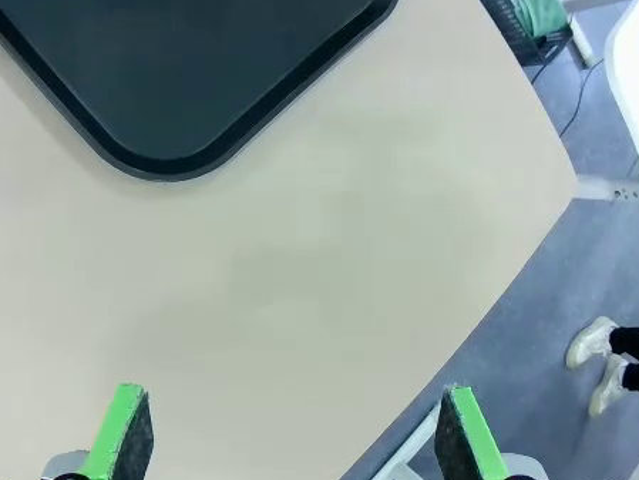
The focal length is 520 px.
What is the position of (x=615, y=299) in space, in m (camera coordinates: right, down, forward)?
(1.238, 0.244, 1.891)

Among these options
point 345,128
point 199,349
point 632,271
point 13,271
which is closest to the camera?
point 13,271

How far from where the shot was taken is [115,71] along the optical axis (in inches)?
11.40

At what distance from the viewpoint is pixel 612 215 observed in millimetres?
1818

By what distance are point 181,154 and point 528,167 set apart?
307 mm

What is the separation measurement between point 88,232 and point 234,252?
9.6 cm

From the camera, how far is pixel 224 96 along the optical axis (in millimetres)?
319

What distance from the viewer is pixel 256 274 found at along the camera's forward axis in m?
0.345

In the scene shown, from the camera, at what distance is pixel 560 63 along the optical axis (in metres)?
1.612

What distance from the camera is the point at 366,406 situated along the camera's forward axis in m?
0.392

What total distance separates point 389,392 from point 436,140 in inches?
8.06

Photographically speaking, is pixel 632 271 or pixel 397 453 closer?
pixel 397 453

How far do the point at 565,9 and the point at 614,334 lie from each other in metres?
1.239

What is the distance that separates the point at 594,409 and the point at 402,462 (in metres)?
1.024

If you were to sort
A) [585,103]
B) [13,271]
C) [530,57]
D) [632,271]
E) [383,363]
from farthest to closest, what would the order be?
1. [632,271]
2. [585,103]
3. [530,57]
4. [383,363]
5. [13,271]

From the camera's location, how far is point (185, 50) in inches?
12.03

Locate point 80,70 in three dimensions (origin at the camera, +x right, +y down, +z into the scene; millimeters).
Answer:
(-146, -105, 280)

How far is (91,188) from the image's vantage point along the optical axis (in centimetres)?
29.4

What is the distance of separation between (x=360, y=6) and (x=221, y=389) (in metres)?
0.294

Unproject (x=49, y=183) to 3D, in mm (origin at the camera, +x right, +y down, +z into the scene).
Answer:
(-165, -35, 283)

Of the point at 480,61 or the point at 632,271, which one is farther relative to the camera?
the point at 632,271

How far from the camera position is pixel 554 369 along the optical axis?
69.89 inches
